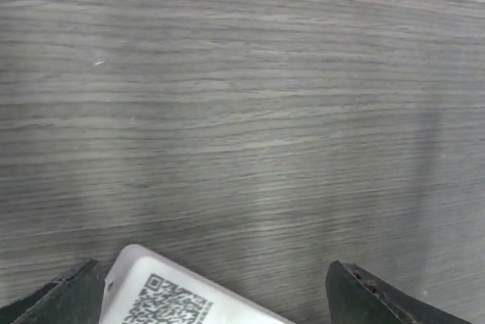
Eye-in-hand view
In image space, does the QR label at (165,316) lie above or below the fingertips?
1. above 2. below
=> 2. below
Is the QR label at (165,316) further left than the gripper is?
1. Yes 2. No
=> 1. Yes
